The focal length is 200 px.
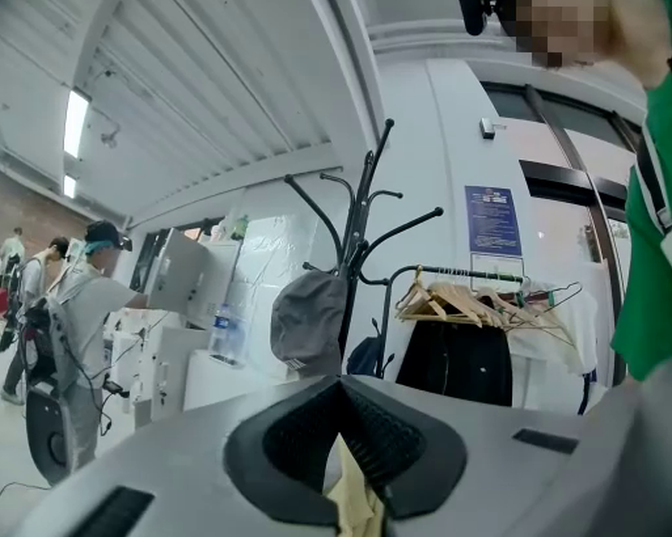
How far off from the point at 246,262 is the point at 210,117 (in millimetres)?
1464

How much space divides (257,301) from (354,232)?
0.53 meters

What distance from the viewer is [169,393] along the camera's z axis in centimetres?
57.5

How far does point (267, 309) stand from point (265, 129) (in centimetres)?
152.4

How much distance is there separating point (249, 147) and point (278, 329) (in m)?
1.92

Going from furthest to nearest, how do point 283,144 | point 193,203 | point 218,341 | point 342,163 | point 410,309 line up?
point 193,203 > point 283,144 > point 342,163 > point 410,309 > point 218,341

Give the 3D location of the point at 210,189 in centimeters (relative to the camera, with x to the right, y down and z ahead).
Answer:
(-150.0, -96.9, 205.8)

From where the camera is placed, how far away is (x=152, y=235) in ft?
10.96

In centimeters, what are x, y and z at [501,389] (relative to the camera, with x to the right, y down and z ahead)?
(52.6, 37.6, 45.4)

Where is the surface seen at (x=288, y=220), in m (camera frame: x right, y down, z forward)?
(-0.213, -0.219, 0.872)

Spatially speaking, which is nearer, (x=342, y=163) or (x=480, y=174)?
(x=480, y=174)

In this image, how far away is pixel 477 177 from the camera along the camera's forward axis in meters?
1.06

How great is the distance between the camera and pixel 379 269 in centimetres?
110.5

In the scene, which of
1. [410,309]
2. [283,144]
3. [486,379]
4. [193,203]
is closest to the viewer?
[486,379]

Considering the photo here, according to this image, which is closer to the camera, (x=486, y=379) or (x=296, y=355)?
(x=296, y=355)

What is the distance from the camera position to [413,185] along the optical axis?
1215mm

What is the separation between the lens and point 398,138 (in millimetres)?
1409

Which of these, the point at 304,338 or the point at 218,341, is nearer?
the point at 304,338

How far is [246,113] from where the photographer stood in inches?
49.75

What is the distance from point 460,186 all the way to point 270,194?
151.6cm

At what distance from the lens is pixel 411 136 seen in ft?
4.49

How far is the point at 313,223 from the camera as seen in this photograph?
802mm

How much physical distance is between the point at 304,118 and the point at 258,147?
0.56 m
